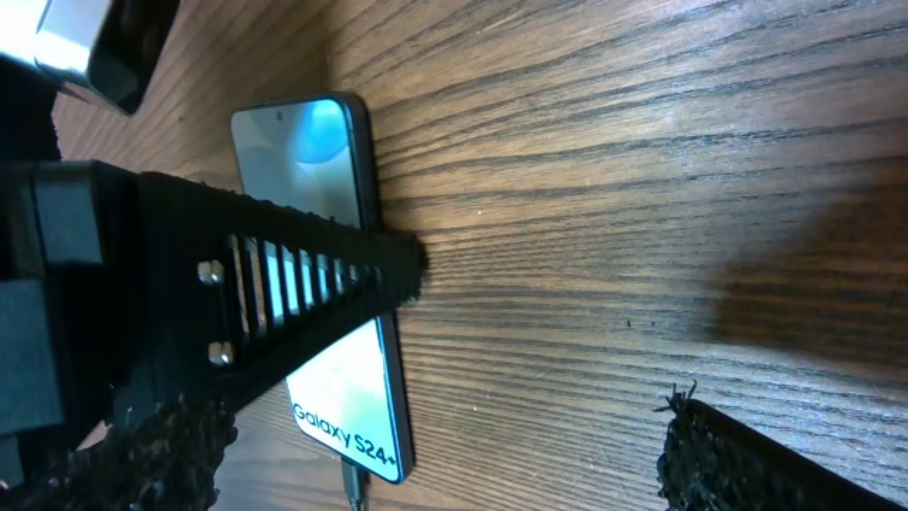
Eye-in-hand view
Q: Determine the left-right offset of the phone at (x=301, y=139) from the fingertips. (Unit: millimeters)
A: left: 53 mm
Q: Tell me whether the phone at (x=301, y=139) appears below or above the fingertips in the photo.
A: above
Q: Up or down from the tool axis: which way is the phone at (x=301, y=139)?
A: up
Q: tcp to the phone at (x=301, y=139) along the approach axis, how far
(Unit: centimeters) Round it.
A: about 9 cm
